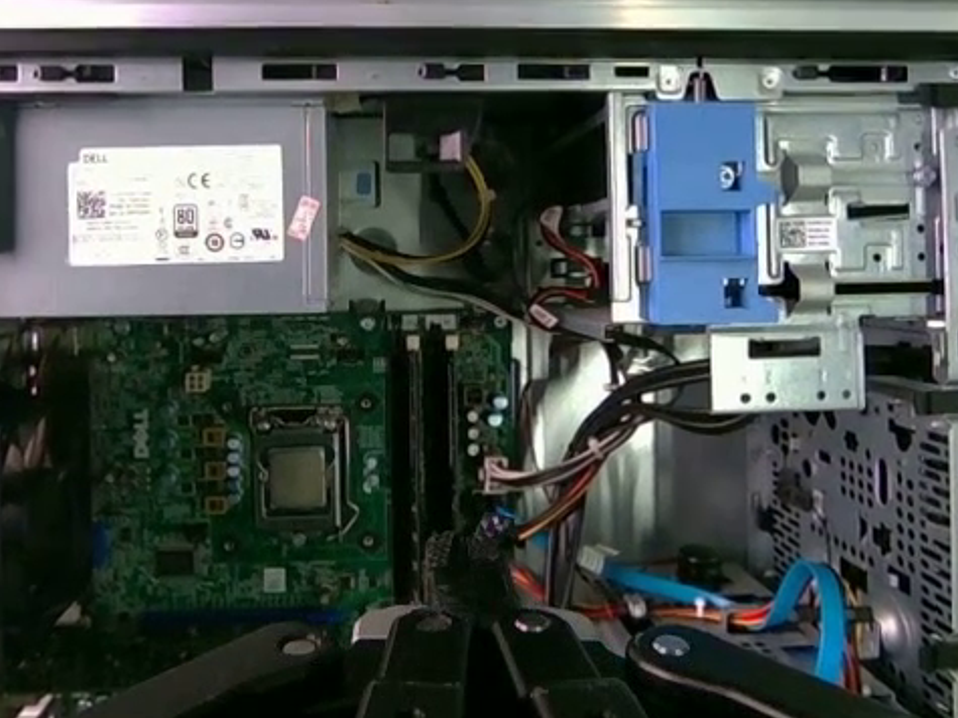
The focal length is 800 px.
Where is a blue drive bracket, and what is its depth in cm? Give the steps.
Location: (698, 186)
Edges: (701, 102), (709, 326)
Size in the image = √((709 - 701)² + (326 - 102)²) = 224 px
True size ≈ 8.2 cm
Distance = focal length · true size / size in the image = 800 · 8.2 / 224 = 29.3 cm
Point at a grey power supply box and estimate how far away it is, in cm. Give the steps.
Location: (166, 206)
Edges: (15, 207), (326, 203)
Size in the image = √((326 - 15)² + (207 - 203)²) = 311 px
True size ≈ 11.2 cm
Distance = focal length · true size / size in the image = 800 · 11.2 / 311 = 28.8 cm
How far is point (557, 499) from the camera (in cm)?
39.2
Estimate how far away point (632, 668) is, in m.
0.10
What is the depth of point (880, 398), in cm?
35.2
